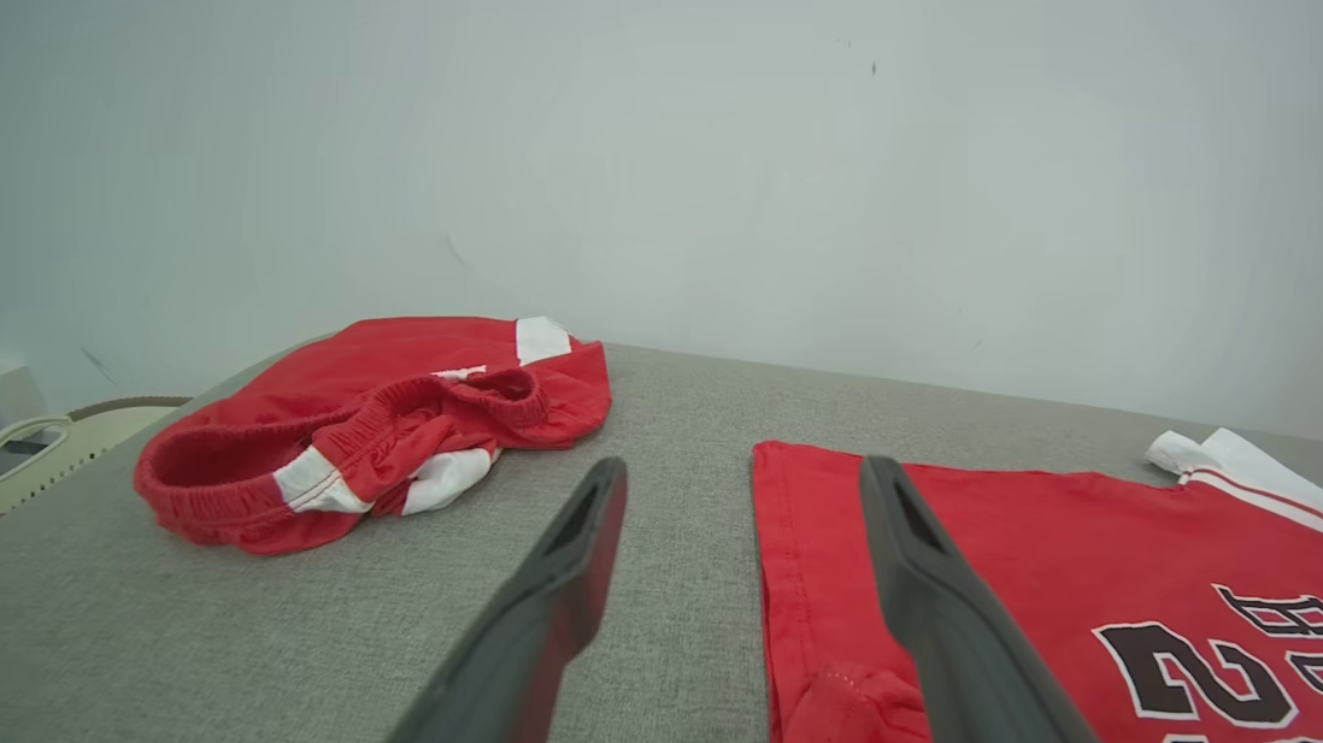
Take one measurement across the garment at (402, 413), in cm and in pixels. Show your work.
Physical span ≈ 22.9 cm
Edges: (139, 494), (603, 352)
Apparent span = √((603 - 139)² + (494 - 352)²) = 485 px
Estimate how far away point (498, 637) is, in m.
0.07
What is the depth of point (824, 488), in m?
0.29
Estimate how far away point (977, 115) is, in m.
0.54
